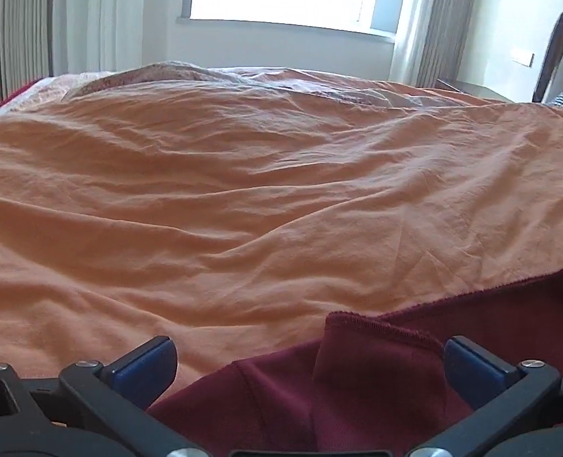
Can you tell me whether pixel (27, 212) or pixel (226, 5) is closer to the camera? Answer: Pixel (27, 212)
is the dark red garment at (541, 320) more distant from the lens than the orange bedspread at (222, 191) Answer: No
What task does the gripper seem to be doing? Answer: It seems to be handling or folding a piece of clothing on a bed.
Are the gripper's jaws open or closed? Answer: Open
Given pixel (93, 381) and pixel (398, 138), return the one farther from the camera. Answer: Pixel (398, 138)
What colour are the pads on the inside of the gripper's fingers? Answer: Dark blue
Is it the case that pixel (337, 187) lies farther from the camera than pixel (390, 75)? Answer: No
